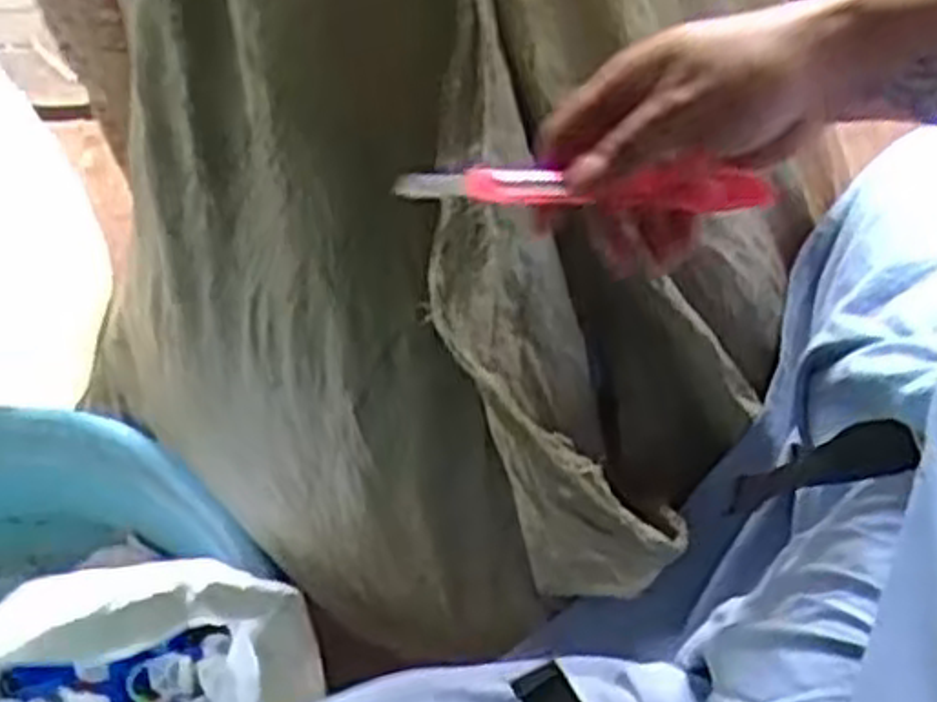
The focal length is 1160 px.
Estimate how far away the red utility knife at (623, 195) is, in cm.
47.2
